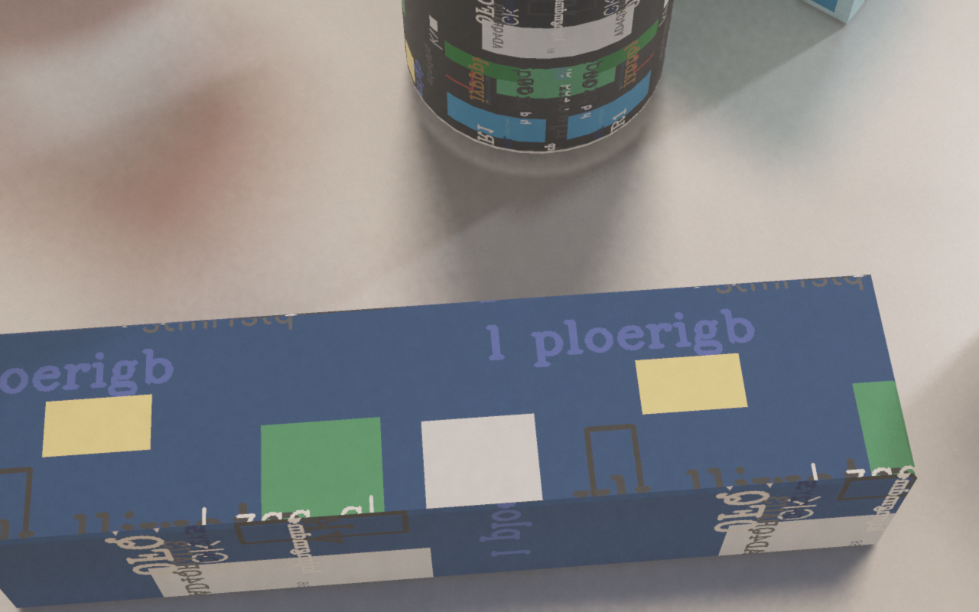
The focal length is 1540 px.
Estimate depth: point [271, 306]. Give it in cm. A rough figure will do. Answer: 36
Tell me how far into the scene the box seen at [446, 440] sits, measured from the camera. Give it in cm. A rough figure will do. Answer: 30
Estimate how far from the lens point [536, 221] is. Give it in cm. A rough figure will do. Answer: 37
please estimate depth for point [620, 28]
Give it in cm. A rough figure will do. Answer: 34
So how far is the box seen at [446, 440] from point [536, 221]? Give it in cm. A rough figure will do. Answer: 9
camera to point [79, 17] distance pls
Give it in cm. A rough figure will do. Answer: 40
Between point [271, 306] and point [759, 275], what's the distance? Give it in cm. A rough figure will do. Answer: 12
